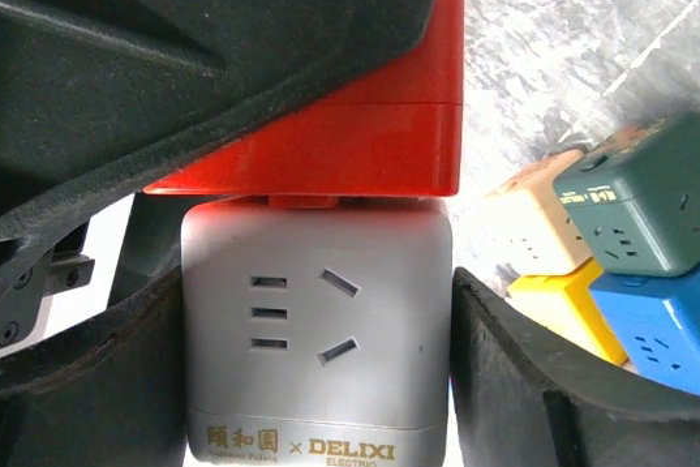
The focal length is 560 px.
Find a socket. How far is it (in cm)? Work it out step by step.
Pixel: (320, 283)
Opposite edges: (188, 338), (448, 342)
Span in pixels = sqrt((448 - 188)^2 + (342 - 338)^2) = 260 px
Physical span: about 5.3 cm
Depth = focal length * physical span / span in pixels = 560 * 5.3 / 260 = 11.4 cm
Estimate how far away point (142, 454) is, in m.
0.096
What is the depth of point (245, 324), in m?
0.112
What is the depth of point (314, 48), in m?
0.089
